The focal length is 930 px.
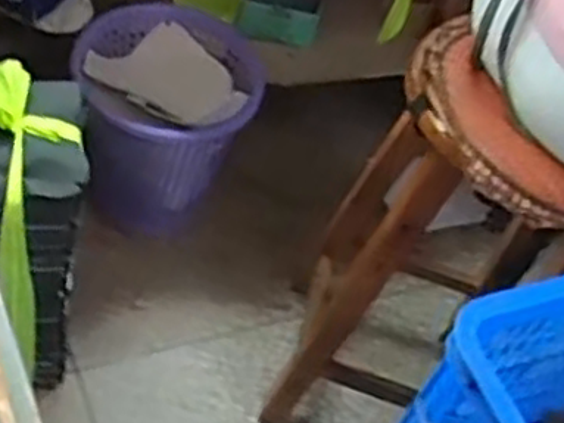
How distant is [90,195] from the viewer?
1441 millimetres

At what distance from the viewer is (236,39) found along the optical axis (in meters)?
1.498

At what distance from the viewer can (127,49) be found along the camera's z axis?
1.475 metres

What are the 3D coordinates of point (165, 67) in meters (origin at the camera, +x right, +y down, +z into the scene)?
(-0.181, -0.222, 1.418)

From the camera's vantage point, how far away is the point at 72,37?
1522mm

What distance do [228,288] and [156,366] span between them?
0.656 feet

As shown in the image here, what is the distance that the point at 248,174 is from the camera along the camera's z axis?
150.5 centimetres

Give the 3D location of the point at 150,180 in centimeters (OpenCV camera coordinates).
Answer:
(-20.3, -4.8, 141.4)

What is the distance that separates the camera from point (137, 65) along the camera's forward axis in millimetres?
1413

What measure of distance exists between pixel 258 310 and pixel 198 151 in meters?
0.274

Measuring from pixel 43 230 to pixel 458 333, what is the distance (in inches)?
19.82

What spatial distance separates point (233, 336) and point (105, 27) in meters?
0.527

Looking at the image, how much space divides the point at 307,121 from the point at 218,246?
24.4cm

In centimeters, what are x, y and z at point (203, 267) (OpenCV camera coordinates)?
(-12.9, 9.0, 149.7)

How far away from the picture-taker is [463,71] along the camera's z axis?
0.923m

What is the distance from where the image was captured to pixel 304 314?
4.848 feet

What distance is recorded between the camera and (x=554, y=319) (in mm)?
828
